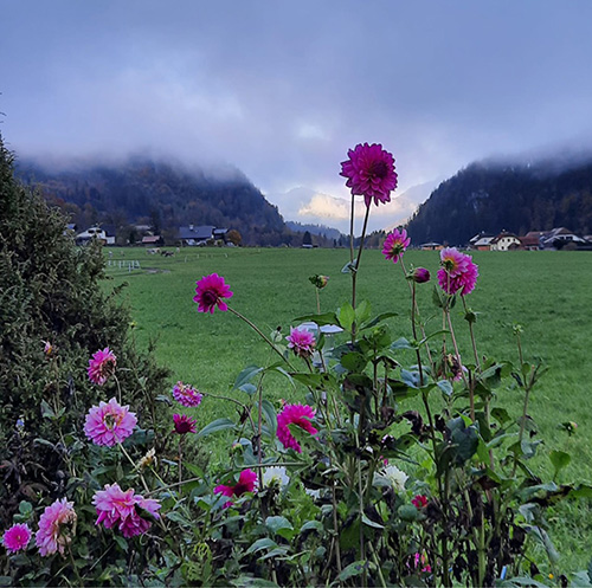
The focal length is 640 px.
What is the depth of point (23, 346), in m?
1.635
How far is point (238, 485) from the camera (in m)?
1.310
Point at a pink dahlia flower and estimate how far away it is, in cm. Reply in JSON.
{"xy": [123, 510], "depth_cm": 118.8}
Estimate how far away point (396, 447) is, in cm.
108.6
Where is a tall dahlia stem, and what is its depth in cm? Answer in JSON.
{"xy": [356, 267], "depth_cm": 115.7}
